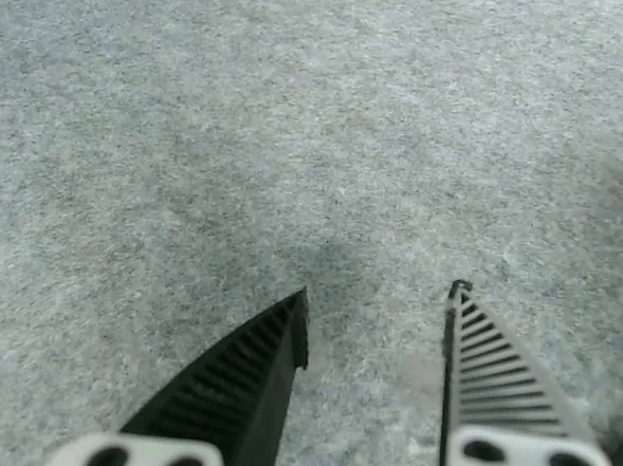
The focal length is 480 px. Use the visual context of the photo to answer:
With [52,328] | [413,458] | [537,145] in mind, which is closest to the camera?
[413,458]

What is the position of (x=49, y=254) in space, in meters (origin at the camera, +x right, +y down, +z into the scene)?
(-0.120, 0.010, 0.222)

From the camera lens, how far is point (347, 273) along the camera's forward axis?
0.221 m

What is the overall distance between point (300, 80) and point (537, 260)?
0.171 m

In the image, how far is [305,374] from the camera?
19.4 centimetres

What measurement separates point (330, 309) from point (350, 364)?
0.026 meters

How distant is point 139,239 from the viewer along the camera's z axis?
22.8 centimetres

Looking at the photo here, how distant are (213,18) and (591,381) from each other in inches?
12.06

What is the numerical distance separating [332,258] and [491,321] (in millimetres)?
123

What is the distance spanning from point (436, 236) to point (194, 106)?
156mm

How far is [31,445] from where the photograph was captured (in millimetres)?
179

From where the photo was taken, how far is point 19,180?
0.245 meters

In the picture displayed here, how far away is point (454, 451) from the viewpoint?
7.1 centimetres

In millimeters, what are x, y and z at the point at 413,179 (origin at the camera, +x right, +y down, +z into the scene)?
(54, -29, 254)

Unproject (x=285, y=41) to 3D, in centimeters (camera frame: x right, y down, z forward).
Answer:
(-1.7, -12.6, 31.6)

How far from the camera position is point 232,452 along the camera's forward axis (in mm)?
81

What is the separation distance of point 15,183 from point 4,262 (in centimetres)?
4.7

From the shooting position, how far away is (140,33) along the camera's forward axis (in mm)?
314

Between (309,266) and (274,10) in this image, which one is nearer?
(309,266)

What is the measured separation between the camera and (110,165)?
9.93 inches

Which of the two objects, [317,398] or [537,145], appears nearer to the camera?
[317,398]

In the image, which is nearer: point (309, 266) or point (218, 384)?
point (218, 384)

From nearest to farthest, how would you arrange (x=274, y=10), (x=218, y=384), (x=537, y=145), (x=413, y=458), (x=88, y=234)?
(x=218, y=384) < (x=413, y=458) < (x=88, y=234) < (x=537, y=145) < (x=274, y=10)
